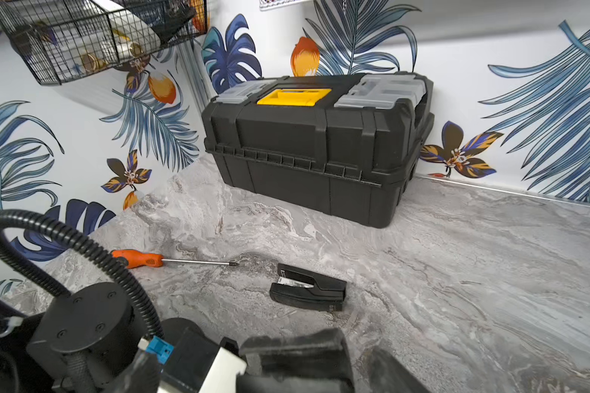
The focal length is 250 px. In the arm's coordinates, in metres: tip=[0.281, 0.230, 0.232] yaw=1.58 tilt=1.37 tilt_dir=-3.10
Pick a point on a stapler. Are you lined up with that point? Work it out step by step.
Stapler: at (307, 288)
Where the gripper would land if lowered straight down: below the image
Gap right in the image ~ 0.020 m
Gap up in the image ~ 0.181 m
Image right, in the arm's axes = (cos(yaw), sin(yaw)) = (cos(1.58), sin(1.58)) = (-0.009, 1.000)
Image up, in the arm's axes = (-sin(yaw), cos(yaw)) = (-1.000, -0.009)
Move = gap right * image right + gap up * image up = 0.020 * (-0.009, 1.000) + 0.181 * (-1.000, -0.009) = (-0.181, 0.018) m
New position = tip + move = (0.281, 0.230) + (-0.181, 0.018) = (0.100, 0.248) m
Distance to move = sqrt((-0.181)**2 + 0.018**2) = 0.182 m
Lined up (within 0.02 m)? 0.182 >= 0.02, so no
